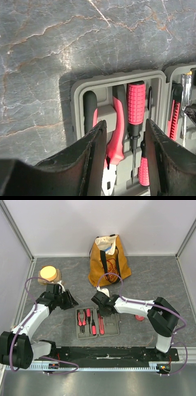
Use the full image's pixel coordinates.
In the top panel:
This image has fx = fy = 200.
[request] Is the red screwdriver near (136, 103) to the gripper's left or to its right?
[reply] Right
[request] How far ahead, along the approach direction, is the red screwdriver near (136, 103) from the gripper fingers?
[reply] ~68mm
